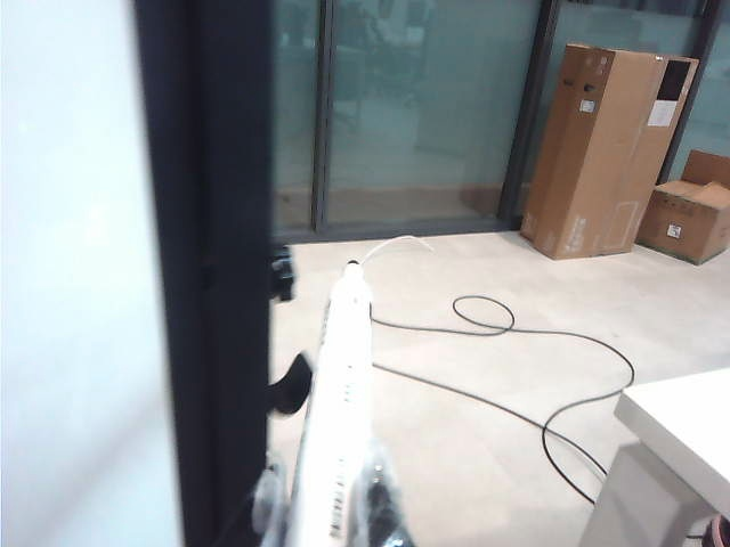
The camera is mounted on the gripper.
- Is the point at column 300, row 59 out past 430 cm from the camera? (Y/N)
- N
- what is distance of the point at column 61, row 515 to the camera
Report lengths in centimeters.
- 20.4 cm
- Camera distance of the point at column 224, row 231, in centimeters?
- 16.5 cm
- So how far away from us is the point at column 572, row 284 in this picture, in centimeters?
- 238.6 cm
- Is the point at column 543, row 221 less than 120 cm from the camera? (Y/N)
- N
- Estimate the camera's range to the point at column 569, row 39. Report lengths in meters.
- 2.386 m
